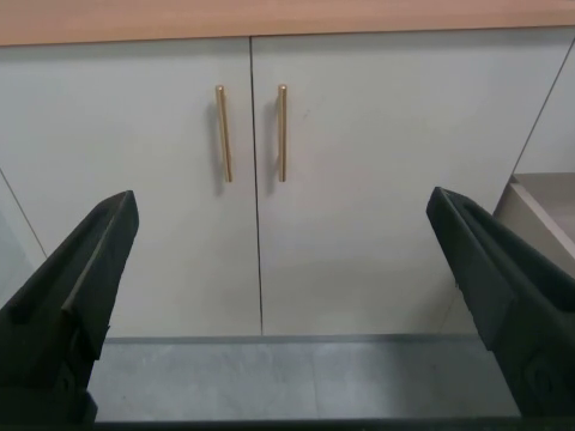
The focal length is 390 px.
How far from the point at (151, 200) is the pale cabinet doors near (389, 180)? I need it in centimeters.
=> 37.5cm
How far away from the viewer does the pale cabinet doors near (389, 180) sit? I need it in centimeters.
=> 61.2cm
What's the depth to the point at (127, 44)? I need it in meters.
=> 0.456m
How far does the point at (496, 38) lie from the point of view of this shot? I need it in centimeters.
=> 48.3cm
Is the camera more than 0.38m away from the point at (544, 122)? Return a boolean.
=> True
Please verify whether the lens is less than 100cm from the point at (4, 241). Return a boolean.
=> True
